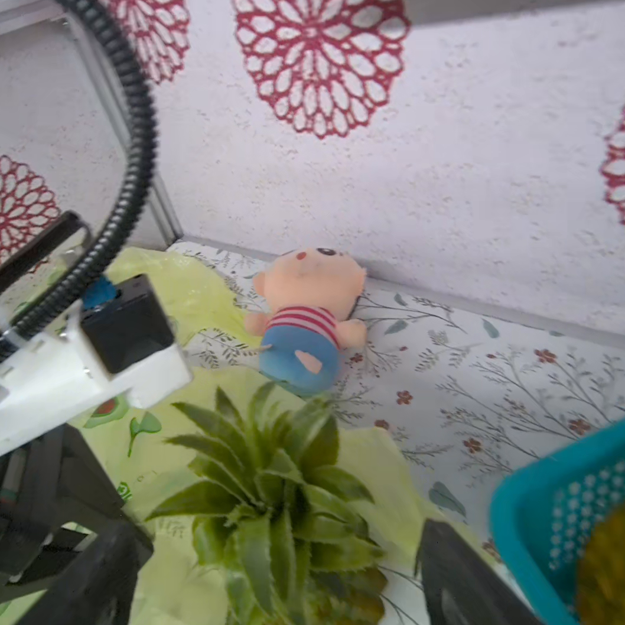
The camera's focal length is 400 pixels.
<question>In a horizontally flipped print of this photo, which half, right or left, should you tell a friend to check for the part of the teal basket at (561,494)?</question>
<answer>left</answer>
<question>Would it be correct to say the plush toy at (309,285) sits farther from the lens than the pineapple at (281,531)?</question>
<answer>yes</answer>
